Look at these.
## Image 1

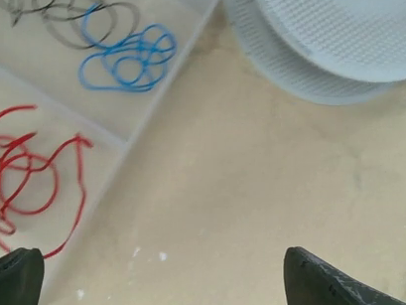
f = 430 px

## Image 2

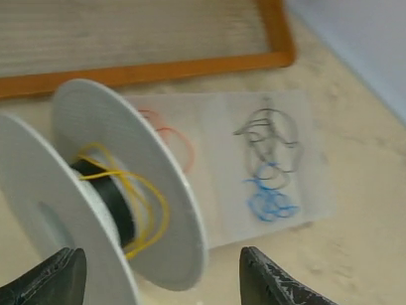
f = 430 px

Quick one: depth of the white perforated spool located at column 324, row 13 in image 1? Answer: 33.3 cm.
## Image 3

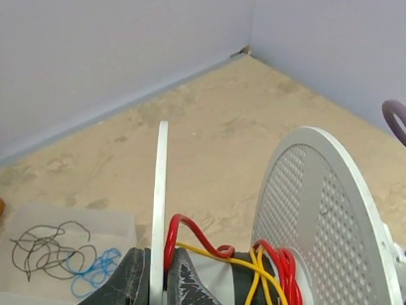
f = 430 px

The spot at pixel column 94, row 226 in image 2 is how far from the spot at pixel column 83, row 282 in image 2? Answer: 11.0 cm.
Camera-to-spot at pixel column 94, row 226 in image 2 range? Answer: 24.8 cm.
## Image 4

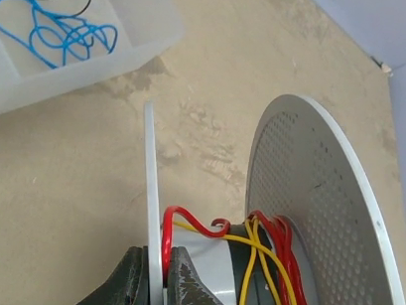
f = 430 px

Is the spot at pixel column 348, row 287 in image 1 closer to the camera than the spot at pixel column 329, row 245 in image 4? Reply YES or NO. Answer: YES.
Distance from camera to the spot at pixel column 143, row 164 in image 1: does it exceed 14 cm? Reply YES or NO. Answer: YES.
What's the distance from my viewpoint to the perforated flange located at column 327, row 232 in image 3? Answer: 16.2 cm.
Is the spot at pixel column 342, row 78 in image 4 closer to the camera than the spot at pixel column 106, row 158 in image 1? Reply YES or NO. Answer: NO.
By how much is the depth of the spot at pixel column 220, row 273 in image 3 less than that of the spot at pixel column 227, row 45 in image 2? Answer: 44.0 cm.
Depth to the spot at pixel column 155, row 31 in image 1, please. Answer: 36.8 cm.
